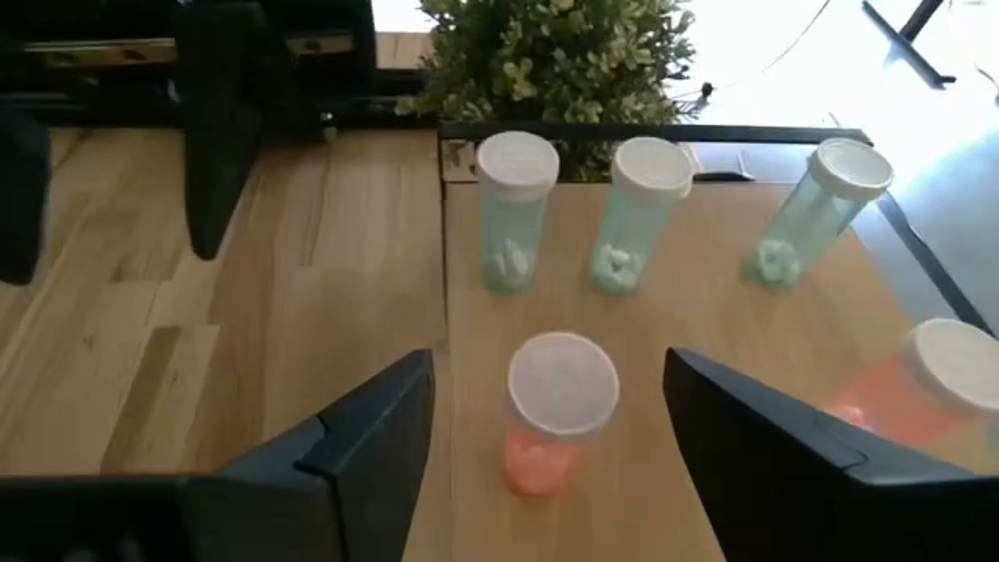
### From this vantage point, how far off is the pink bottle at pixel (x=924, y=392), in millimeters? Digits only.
129

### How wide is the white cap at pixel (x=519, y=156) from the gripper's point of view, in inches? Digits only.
1.0

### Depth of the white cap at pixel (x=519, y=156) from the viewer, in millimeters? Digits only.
164

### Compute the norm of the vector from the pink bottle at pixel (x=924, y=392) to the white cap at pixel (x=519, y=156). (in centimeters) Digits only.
12.9

